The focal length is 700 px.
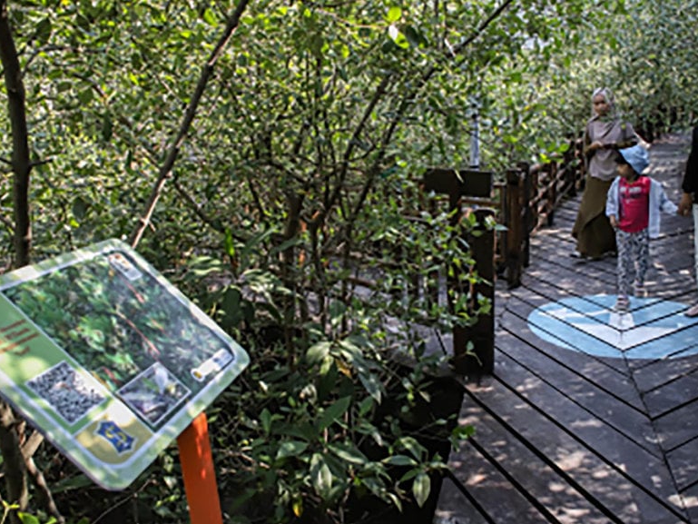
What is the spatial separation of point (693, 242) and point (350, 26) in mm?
6012

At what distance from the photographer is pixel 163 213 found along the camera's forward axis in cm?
281

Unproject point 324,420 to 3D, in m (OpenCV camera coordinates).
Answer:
(-0.07, 0.44, 1.96)

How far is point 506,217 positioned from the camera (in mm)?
6178

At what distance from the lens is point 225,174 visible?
2.69m

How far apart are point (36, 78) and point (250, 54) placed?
31.4 inches

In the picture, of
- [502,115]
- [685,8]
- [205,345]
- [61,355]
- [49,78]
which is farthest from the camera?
[685,8]

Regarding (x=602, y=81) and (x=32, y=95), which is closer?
(x=32, y=95)

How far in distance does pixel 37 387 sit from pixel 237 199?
75.3 inches

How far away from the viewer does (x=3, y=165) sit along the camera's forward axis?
286cm

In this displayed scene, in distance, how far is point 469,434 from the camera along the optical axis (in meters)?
2.83

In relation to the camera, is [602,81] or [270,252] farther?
[602,81]

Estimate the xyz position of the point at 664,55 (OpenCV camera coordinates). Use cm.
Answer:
(267, -174, 593)

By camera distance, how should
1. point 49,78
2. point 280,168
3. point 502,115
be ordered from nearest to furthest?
1. point 49,78
2. point 280,168
3. point 502,115

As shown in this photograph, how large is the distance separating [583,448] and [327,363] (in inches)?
76.1

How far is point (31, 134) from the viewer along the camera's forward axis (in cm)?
268

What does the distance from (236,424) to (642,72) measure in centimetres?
533

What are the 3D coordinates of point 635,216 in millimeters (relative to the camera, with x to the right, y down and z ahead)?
(2129, -337, 5204)

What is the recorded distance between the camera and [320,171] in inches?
112

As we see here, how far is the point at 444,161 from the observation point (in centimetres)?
321

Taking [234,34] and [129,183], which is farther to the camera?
[129,183]

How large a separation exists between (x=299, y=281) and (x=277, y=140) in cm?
68

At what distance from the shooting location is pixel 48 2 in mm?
2006
